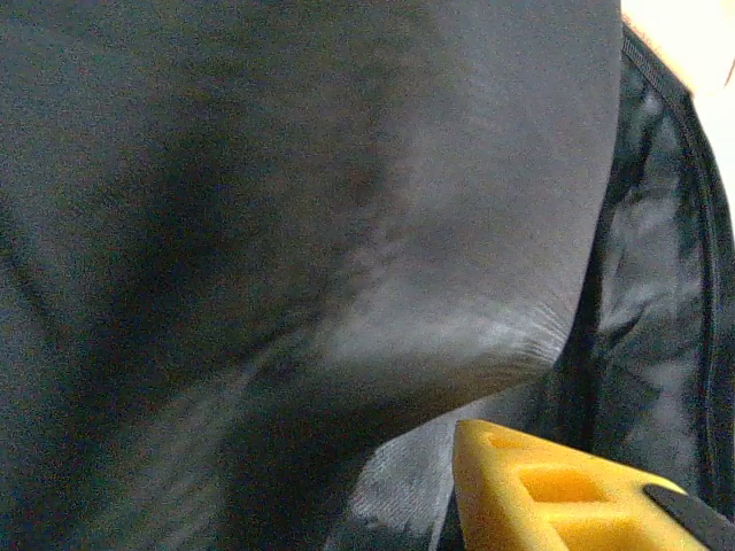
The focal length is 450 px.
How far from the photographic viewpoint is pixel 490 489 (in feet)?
0.22

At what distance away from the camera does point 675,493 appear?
2.44 inches

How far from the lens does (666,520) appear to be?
56mm

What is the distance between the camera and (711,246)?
8.73 inches

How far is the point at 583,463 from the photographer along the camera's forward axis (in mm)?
71

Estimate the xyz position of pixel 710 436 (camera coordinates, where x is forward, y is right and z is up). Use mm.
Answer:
(233, 178, -85)

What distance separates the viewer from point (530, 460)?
7.1 centimetres

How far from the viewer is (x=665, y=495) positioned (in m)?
0.06

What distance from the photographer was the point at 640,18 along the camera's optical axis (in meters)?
0.34

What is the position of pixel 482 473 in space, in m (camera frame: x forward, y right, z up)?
(0.071, 0.018, -0.032)

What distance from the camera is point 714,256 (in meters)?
0.22

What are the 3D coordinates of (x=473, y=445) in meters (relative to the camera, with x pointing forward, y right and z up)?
(0.079, 0.018, -0.030)
